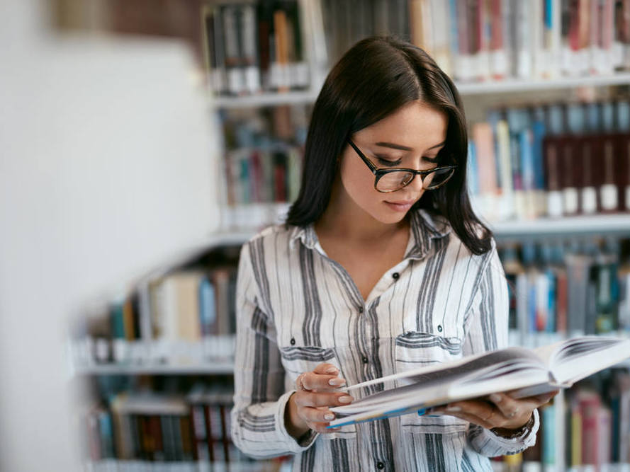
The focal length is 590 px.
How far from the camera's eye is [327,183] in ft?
3.43

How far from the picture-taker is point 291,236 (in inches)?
44.3

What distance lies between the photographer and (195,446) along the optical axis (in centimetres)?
207

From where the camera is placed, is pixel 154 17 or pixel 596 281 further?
pixel 154 17

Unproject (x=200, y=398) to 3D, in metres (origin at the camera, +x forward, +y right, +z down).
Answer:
(2.06, -0.40, 0.57)

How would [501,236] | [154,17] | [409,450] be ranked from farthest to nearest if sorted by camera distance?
[154,17] > [501,236] > [409,450]

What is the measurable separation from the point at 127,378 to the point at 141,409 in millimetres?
280

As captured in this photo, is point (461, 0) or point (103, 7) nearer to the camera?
point (461, 0)

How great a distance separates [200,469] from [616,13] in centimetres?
198

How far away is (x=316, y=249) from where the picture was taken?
1100 mm

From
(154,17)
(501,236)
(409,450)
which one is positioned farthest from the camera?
(154,17)

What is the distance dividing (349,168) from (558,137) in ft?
3.64

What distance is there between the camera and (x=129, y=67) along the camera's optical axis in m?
2.47

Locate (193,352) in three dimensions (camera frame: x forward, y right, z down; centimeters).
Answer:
(204, -42, 40)

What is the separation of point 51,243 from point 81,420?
25.2 inches

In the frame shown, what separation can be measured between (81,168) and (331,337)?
5.13 ft

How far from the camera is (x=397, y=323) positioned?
40.1 inches

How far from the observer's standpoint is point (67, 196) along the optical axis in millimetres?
2183

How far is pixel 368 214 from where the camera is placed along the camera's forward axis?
109 cm

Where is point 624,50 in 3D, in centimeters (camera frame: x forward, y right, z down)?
(178, 93, -56)

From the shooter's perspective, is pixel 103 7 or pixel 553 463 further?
pixel 103 7

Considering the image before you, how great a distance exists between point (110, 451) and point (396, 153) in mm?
1677

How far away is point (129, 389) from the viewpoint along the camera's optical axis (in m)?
2.26
